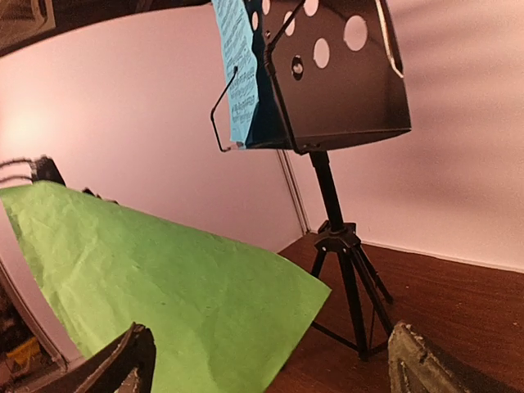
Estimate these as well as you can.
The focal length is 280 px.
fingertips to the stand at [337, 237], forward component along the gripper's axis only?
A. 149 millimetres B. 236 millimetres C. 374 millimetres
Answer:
B.
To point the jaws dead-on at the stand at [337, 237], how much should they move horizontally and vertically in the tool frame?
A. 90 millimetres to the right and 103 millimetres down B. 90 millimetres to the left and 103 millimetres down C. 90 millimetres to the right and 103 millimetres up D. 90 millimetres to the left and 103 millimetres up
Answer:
A.
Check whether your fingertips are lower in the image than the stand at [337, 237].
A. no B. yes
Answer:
B.
